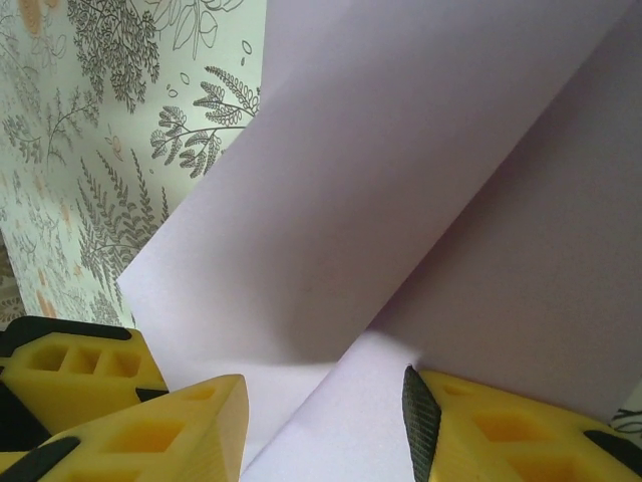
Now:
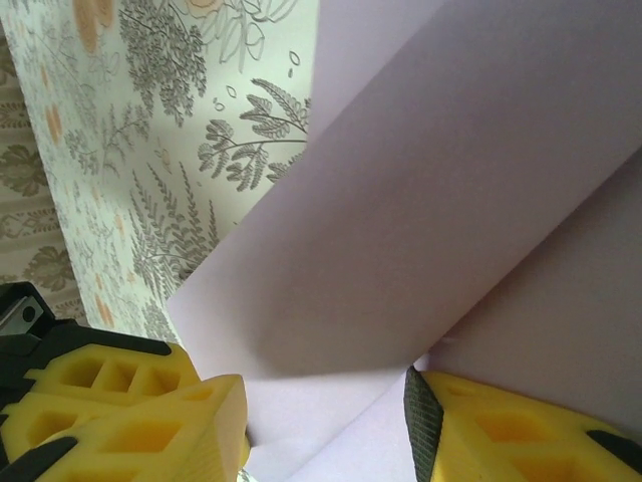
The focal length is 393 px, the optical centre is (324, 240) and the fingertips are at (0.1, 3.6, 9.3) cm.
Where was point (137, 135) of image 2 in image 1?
[86, 121]
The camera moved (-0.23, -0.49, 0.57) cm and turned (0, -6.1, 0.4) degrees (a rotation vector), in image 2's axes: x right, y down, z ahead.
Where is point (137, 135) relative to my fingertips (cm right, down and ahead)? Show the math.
Same point in image 1: (86, 121)
Lens distortion: small
Without the rotation = (86, 121) rotated by (0, 6.1, -0.4) degrees = (139, 129)
Shift in y = 129 - 135 = -6 px, too small to triangulate
Estimated depth ≈ 20.6 cm
Right of the camera = (x - centre x) * depth / focal length = (137 - 324) * 20.6 / 393 = -9.8 cm
Down from the camera = (y - centre y) * depth / focal length = (135 - 240) * 20.6 / 393 = -5.5 cm
Offset = (right, down, depth) - fingertips = (-9.8, -5.5, 20.6) - (0.1, 3.6, 9.3) = (-9.9, -9.1, 11.3) cm
Is that point where the fingertips would close? no
